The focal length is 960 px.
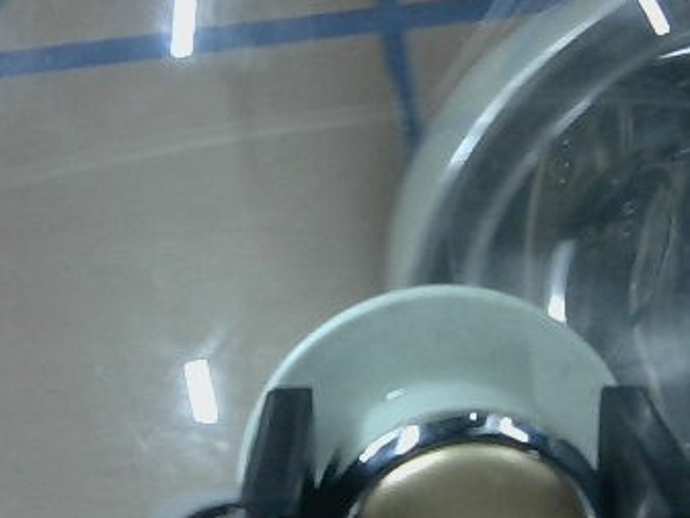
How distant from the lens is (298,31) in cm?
36.8

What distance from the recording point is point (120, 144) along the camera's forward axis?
0.375 metres

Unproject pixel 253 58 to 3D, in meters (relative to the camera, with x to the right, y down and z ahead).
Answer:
(-0.035, -0.078, 0.370)

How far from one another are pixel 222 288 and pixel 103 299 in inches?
1.87

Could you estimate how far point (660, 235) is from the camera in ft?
0.855

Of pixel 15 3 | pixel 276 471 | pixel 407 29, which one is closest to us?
pixel 276 471

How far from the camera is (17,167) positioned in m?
0.362

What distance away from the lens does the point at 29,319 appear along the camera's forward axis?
38.8cm

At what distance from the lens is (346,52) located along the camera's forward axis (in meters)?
0.369

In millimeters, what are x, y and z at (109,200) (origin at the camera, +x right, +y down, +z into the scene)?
(-92, -23, 380)

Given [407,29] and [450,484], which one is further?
[407,29]

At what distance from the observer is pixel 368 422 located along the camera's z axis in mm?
149

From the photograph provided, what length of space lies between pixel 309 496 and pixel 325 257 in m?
0.263

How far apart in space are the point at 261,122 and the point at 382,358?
0.232 metres

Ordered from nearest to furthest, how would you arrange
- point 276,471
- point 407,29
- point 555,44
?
point 276,471
point 555,44
point 407,29

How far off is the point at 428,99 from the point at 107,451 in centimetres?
18.5

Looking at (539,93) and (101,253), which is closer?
(539,93)

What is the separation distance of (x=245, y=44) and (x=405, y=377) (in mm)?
242

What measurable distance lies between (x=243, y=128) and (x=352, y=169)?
0.045m

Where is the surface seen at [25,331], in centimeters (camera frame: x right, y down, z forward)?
(-12.6, 2.9, 38.7)

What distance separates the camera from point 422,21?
1.198 feet

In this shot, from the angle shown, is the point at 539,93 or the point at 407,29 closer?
the point at 539,93

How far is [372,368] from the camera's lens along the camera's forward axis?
0.513 feet
